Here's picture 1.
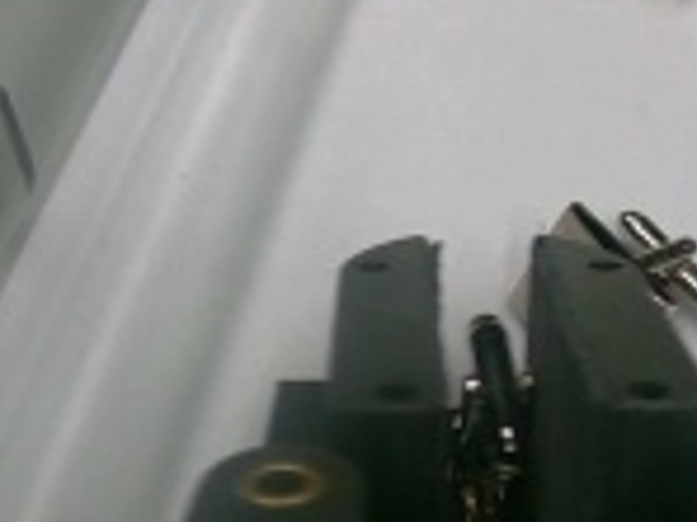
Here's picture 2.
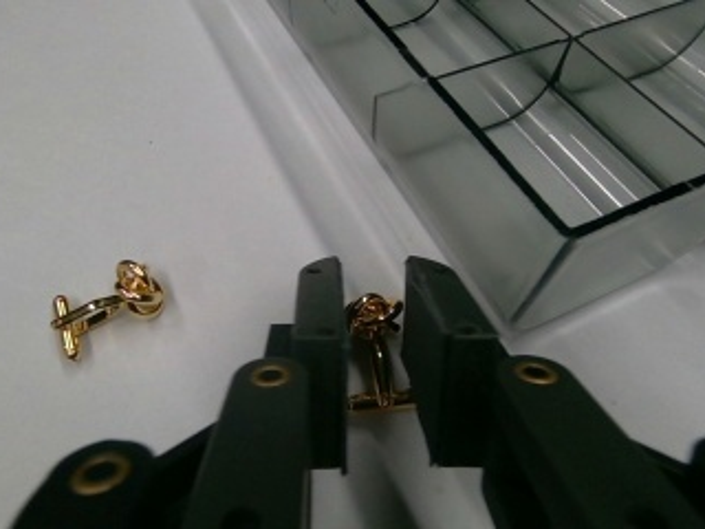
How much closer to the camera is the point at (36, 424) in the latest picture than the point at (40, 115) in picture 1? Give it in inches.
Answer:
1.4
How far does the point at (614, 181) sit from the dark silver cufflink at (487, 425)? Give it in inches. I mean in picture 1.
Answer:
1.9
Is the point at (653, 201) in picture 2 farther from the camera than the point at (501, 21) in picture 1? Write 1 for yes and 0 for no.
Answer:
0
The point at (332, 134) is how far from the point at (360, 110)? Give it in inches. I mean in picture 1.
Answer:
0.2
